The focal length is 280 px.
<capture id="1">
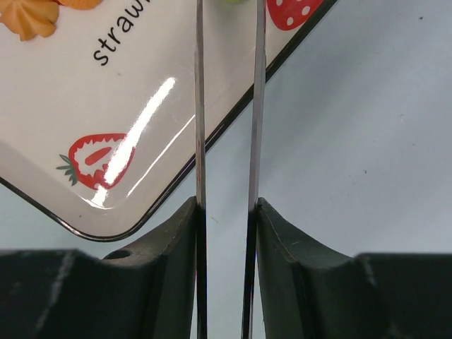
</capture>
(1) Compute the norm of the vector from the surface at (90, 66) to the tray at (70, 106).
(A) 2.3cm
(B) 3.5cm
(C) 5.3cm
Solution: B
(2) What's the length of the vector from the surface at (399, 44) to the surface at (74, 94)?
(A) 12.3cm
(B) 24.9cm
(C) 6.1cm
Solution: B
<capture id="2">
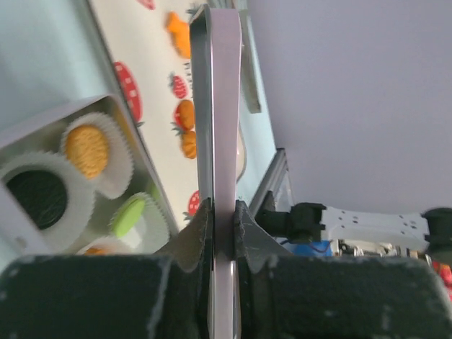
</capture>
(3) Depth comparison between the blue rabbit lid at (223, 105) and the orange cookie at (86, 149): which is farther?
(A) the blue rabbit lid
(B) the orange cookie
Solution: B
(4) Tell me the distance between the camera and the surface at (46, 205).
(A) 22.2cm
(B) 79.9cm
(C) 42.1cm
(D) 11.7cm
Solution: A
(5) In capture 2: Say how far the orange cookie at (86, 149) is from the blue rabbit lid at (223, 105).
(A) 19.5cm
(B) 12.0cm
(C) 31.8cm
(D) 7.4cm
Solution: A
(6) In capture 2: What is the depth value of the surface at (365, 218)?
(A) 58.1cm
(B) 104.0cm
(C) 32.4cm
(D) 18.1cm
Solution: A
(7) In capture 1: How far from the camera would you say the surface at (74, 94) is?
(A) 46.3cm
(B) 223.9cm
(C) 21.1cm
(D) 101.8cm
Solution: C
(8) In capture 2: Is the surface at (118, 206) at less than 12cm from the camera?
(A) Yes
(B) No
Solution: B
